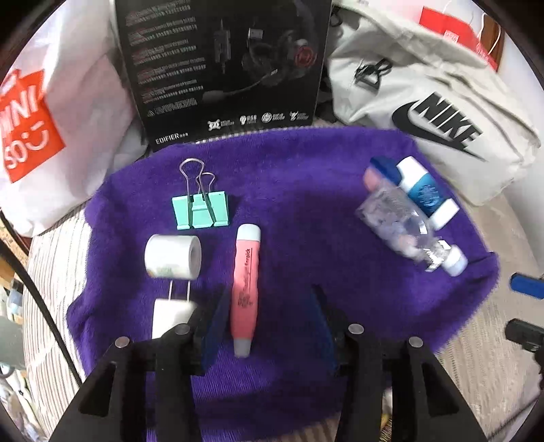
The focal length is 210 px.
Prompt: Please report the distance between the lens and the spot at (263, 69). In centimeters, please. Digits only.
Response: 16.5

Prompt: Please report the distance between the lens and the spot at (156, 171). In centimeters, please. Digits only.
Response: 15.5

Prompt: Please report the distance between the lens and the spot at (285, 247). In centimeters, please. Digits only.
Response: 15.1

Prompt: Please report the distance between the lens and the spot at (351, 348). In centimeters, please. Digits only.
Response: 6.8

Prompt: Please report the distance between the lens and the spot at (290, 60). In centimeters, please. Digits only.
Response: 16.1

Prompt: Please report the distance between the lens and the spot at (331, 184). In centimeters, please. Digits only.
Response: 18.3

